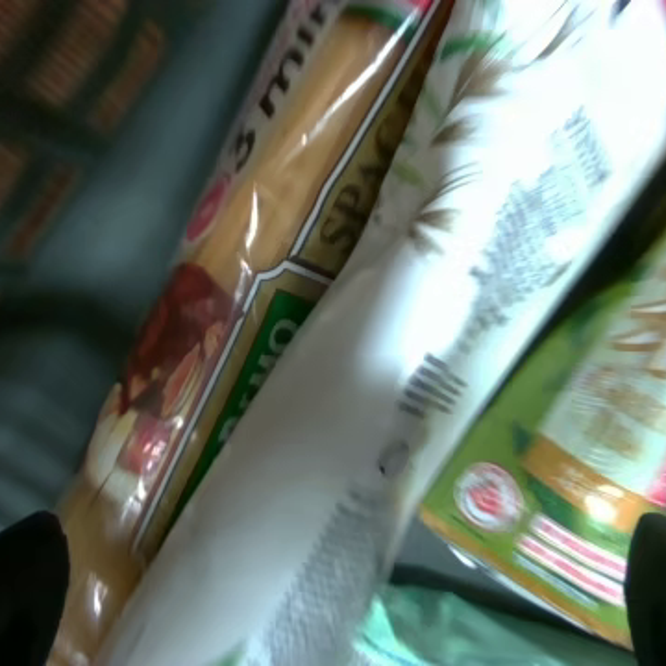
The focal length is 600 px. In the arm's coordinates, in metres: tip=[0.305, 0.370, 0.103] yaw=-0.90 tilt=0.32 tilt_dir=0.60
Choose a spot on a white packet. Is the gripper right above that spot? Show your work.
White packet: at (357, 465)
Going straight down, the gripper lands at: (331, 531)
Gap right in the picture ≈ 0.004 m
Gap up in the picture ≈ 0.011 m
Picture right, in the arm's axes = (cos(yaw), sin(yaw)) = (cos(-0.90), sin(-0.90)) = (0.622, -0.783)
Picture up, in the arm's axes = (-sin(yaw), cos(yaw)) = (0.783, 0.622)
Move = gap right × picture right + gap up × picture up = 0.004 × (0.622, -0.783) + 0.011 × (0.783, 0.622) = (0.011, 0.004) m
Goal = tip + move = (0.305, 0.370) + (0.011, 0.004) = (0.316, 0.374) m
Length of the move = √(0.011² + 0.004²) = 0.012 m
Lined up (within 0.02 m)? 0.012 < 0.02, so yes
